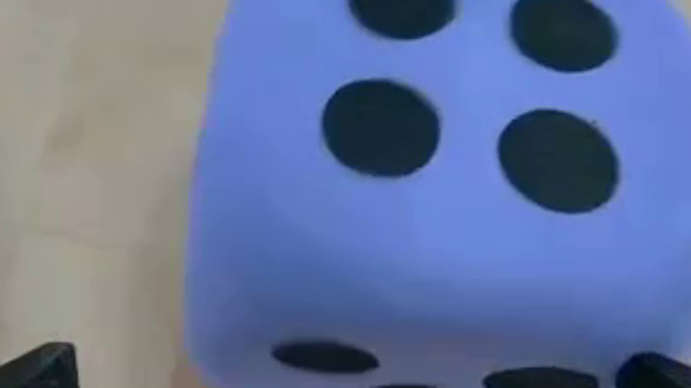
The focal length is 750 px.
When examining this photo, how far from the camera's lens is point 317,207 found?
102 millimetres

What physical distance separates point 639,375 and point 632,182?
2.6 centimetres

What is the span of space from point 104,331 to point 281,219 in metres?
0.09

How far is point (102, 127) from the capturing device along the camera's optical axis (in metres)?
0.20

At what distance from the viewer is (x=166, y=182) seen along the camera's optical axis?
7.54 inches

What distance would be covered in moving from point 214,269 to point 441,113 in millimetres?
40

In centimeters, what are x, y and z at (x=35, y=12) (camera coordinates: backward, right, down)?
(-21.7, -9.1, -5.3)

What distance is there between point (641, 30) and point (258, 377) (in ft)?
0.27

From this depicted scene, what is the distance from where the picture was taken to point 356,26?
4.50 inches

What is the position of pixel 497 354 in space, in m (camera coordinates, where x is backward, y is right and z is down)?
(-0.106, 0.021, 0.023)

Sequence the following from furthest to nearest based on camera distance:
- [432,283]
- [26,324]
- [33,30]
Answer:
[33,30], [26,324], [432,283]

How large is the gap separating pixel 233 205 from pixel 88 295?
0.274 feet

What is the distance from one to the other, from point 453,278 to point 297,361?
0.103 feet

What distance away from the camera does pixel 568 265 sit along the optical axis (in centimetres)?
10.0

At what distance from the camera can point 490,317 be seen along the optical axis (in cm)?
10.0

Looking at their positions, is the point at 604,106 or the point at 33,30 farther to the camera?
the point at 33,30

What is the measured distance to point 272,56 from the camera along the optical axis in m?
0.11

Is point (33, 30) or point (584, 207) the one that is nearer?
point (584, 207)

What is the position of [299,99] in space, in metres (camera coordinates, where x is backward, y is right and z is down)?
(-0.109, -0.007, -0.013)

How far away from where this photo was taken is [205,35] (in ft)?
0.72

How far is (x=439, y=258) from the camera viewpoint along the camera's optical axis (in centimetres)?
9.9

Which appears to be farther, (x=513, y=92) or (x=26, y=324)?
(x=26, y=324)

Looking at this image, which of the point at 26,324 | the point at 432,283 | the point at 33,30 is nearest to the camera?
the point at 432,283
